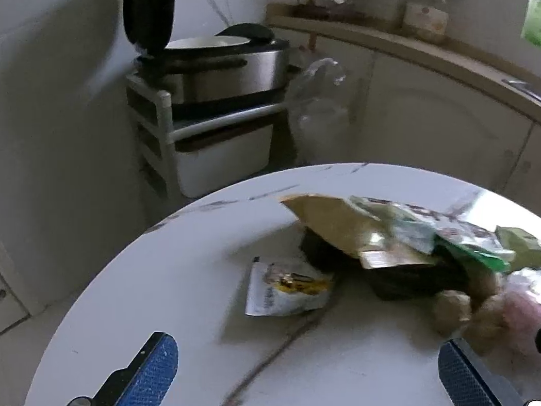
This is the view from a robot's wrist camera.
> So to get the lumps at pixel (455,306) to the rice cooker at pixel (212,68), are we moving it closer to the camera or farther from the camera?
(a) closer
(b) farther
b
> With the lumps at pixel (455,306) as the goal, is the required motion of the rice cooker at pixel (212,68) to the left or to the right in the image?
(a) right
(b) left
a
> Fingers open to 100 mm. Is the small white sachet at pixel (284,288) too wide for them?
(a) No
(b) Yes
a
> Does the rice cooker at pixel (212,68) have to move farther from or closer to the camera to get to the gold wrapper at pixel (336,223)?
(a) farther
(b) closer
b
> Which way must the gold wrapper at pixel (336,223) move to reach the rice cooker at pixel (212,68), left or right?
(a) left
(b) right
a
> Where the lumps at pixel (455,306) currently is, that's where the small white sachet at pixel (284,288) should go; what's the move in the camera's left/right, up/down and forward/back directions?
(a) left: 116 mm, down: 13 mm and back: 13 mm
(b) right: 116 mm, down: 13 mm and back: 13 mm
b
